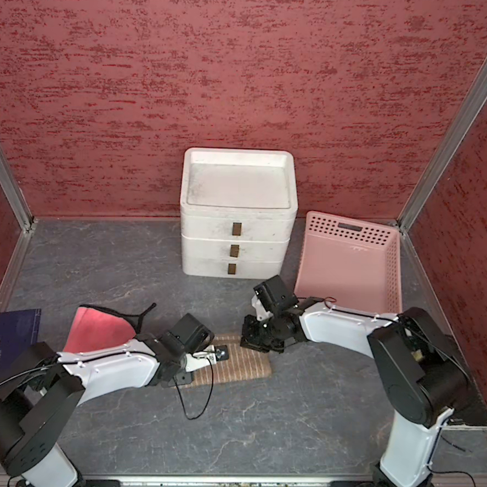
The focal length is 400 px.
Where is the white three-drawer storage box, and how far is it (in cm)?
(239, 208), 91.6 cm
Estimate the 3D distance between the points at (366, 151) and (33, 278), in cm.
97.4
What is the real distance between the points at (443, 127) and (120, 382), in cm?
101.2
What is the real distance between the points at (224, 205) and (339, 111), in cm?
38.0
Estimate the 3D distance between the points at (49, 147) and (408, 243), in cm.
110.6
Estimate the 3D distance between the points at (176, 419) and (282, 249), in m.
0.471
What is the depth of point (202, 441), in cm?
83.0
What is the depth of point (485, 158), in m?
0.936
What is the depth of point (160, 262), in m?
1.130
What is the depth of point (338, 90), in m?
0.943
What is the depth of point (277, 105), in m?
0.974
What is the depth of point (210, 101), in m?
0.959
